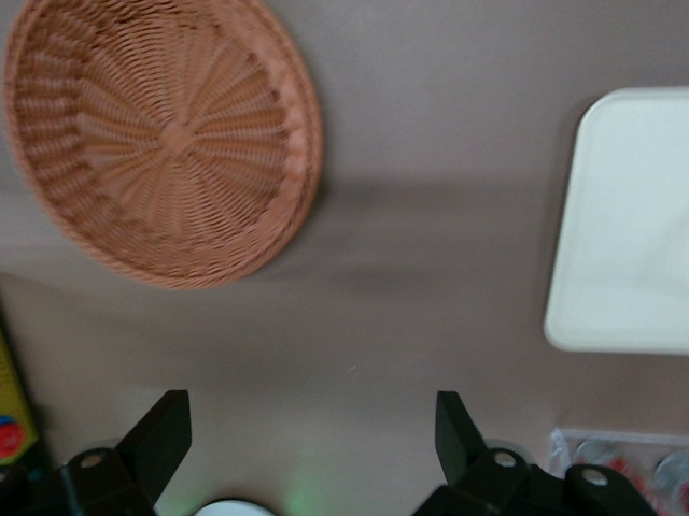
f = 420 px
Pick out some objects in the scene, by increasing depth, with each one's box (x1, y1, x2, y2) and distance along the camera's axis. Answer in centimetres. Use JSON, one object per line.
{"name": "round wicker basket", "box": [4, 0, 323, 288], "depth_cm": 42.1}
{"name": "white plastic tray", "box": [545, 88, 689, 354], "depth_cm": 44.0}

